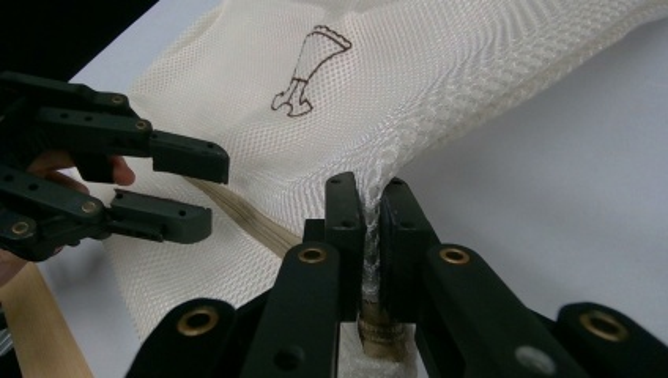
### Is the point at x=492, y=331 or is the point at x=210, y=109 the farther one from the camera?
The point at x=210, y=109

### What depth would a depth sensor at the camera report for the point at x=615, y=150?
Roughly 16.9 cm

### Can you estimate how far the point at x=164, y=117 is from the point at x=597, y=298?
Roughly 34.5 cm

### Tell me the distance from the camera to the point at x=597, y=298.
Roughly 14.3 cm

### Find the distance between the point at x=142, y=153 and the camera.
Roughly 18.9 cm

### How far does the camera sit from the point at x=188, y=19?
Roughly 41.1 cm

